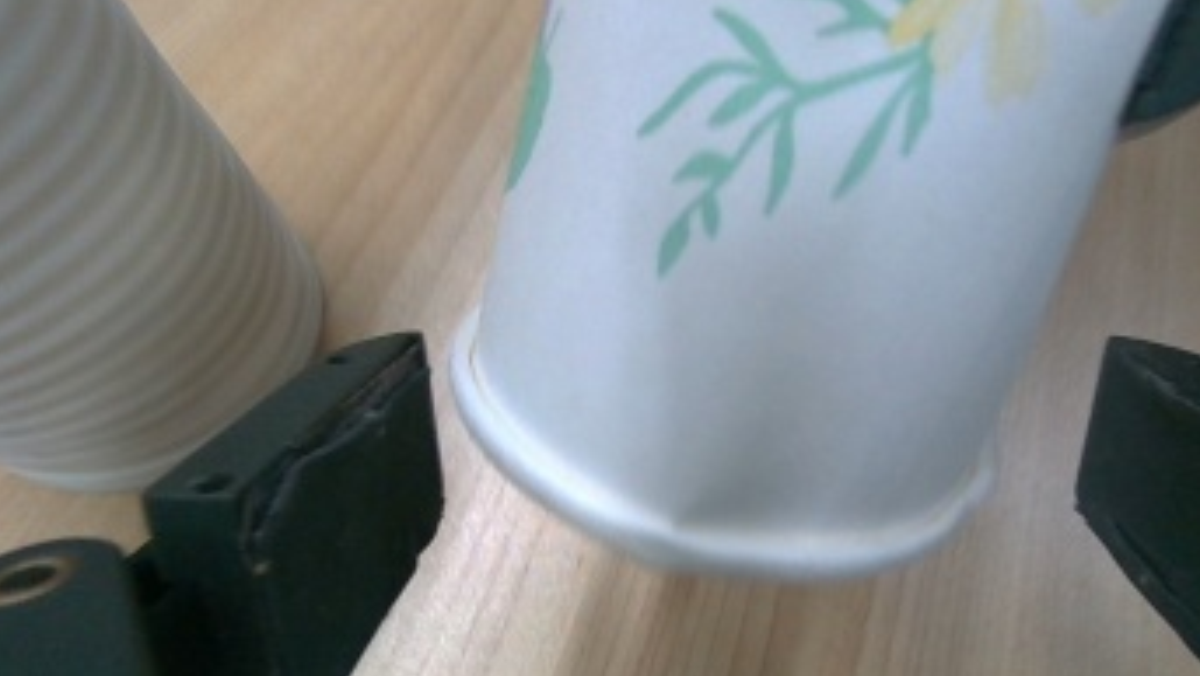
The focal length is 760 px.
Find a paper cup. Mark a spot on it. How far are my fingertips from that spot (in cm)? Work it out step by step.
Where the fingertips would meet: at (781, 395), depth ≈ 11.2 cm
Paper cup: at (820, 131), depth ≈ 5.8 cm
Forward = object depth - fingertip depth = 5.8 - 11.2 = -5.4 cm
Right of the fingertips ≈ -0.2 cm
Down from the fingertips ≈ -2.1 cm
Distance = √(forward² + right² + down²) = √((-5.4)² + (-0.2)² + (-2.1)²) = 5.8 cm
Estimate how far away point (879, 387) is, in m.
0.068
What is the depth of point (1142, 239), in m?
0.190
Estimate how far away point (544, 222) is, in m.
0.070
